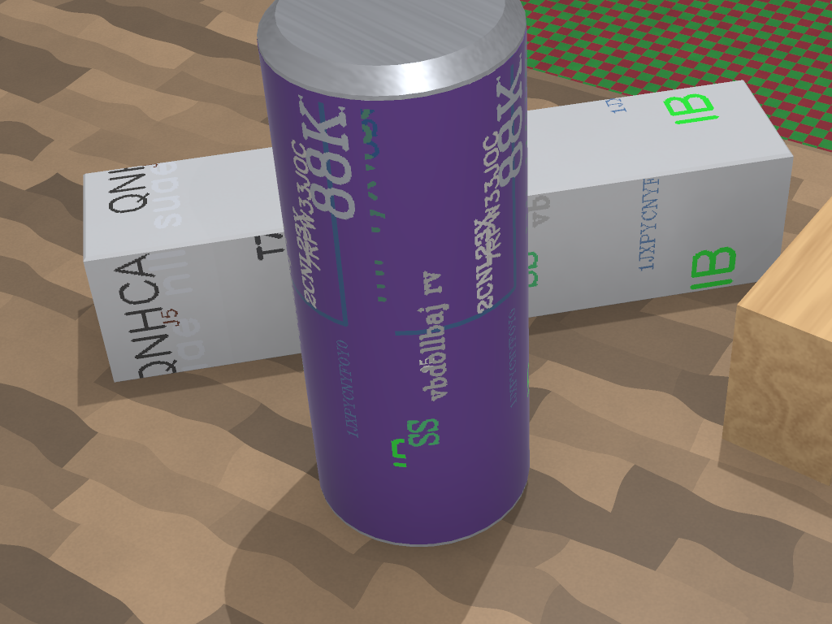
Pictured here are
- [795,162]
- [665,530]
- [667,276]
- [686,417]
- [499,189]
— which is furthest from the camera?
[795,162]

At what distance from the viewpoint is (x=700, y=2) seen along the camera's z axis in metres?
2.278

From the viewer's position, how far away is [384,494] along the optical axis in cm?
34.3

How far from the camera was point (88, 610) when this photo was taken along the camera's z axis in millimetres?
349

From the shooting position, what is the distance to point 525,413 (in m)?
0.349

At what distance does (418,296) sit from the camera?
0.992ft

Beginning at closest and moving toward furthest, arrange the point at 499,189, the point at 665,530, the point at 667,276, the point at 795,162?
the point at 499,189, the point at 665,530, the point at 667,276, the point at 795,162

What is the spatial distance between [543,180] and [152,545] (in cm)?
13.9

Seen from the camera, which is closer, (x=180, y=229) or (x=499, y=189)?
(x=499, y=189)

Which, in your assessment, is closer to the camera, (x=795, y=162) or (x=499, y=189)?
(x=499, y=189)

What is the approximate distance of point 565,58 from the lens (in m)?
2.175

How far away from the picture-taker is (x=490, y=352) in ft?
1.052

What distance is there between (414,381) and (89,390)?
0.127 m

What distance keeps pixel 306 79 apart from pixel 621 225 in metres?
0.150

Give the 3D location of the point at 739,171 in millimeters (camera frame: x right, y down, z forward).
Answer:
(87, -38, 398)

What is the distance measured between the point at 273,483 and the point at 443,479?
57 mm

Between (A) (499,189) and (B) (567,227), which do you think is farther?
(B) (567,227)

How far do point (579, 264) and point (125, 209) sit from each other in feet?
0.409

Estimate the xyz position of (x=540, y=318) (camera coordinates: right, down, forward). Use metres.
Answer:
(0.035, 0.002, 0.419)

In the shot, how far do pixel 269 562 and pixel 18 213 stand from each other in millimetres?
173

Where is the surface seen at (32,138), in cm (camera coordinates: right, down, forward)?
(-13.1, -5.9, 50.5)

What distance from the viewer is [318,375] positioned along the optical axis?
1.087ft

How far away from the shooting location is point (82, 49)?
549 mm
